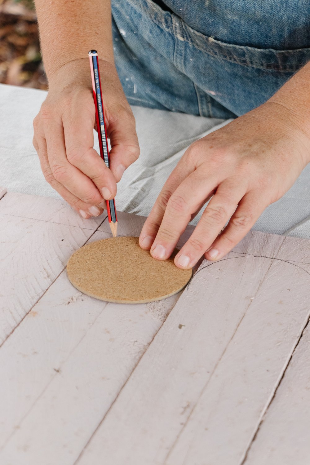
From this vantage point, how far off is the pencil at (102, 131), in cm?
56.2 cm

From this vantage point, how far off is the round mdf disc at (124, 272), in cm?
53.2 cm

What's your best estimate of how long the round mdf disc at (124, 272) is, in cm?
9.6 cm

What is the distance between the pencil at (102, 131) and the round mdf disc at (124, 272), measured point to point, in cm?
12.2 cm

